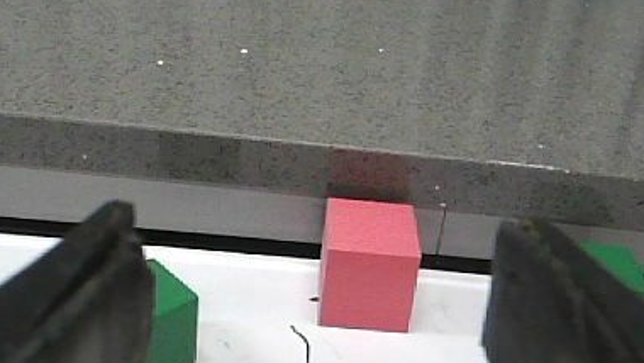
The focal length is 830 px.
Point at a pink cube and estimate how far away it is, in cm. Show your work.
Position in the image: (371, 255)
Opposite edges: (364, 328), (376, 202)
Span in the image = sqrt((376 - 364)^2 + (328 - 202)^2) = 127 px
Real span ≈ 8.2 cm
Distance from the camera = focal length * real span / span in the image = 830 * 8.2 / 127 = 53.6 cm
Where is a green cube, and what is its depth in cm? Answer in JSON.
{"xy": [172, 348], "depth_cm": 47.8}
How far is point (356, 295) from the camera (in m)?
0.532
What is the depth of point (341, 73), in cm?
68.4
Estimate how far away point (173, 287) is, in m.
0.485
